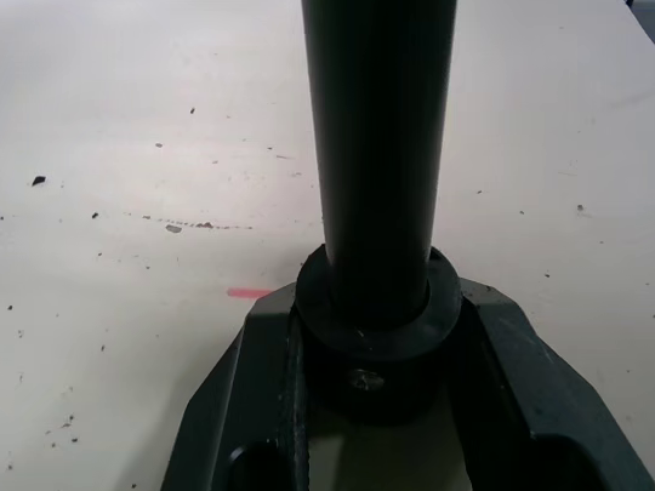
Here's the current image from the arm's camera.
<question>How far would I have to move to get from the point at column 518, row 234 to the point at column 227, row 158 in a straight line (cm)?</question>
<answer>8.6 cm</answer>
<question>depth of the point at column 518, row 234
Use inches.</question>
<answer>4.8 in</answer>
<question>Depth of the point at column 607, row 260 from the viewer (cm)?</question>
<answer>11.4 cm</answer>
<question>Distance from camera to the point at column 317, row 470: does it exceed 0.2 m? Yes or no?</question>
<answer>no</answer>
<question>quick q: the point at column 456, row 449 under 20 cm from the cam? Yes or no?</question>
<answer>yes</answer>
